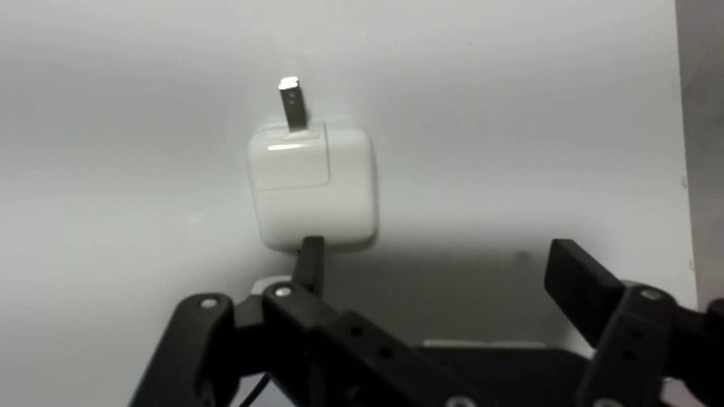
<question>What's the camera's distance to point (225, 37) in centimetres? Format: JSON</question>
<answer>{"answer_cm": 15.3}</answer>
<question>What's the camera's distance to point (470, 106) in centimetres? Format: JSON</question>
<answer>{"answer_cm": 17.5}</answer>
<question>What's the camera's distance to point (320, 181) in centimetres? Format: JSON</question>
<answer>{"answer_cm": 16.2}</answer>
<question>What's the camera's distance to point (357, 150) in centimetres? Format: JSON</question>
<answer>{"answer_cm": 16.4}</answer>
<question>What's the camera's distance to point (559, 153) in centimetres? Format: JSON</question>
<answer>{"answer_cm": 18.9}</answer>
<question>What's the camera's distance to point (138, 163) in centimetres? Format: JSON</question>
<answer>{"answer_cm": 16.6}</answer>
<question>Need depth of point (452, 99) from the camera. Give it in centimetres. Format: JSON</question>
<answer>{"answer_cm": 17.3}</answer>
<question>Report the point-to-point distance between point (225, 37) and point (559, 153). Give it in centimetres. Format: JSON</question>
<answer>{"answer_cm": 15.0}</answer>
